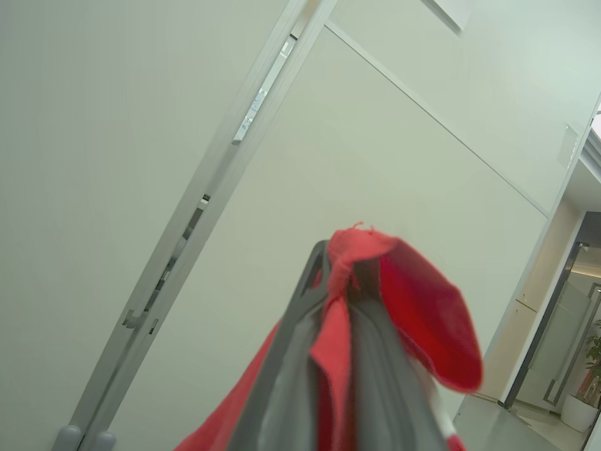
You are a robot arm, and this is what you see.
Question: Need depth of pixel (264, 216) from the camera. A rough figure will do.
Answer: 71cm.

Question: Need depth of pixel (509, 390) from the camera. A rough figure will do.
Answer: 330cm.

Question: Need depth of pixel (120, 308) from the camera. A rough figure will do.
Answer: 64cm.

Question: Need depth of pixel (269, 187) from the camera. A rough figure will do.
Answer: 71cm.

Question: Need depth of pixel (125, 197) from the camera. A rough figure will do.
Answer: 62cm.

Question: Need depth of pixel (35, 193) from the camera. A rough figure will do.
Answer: 58cm.

